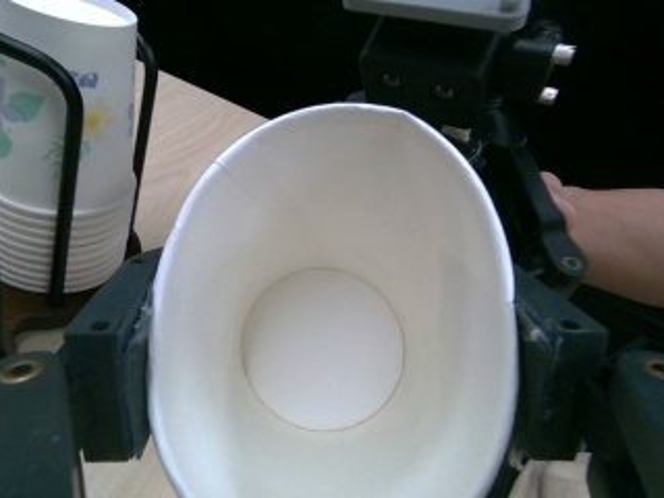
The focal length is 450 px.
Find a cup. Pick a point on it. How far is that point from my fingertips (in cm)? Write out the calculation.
Where the fingertips would meet: pixel (311, 274), depth ~ 11.2 cm
Cup: pixel (328, 312), depth ~ 11.1 cm
Forward = object depth - fingertip depth = 11.1 - 11.2 = -0.1 cm
Right of the fingertips ~ 0.4 cm
Down from the fingertips ~ 0.9 cm
Straight-line distance = sqrt(forward**2 + right**2 + down**2) = sqrt((-0.1)**2 + 0.4**2 + 0.9**2) = 1.0 cm
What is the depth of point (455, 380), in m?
0.084
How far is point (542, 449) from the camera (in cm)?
7.1
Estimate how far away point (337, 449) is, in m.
0.095
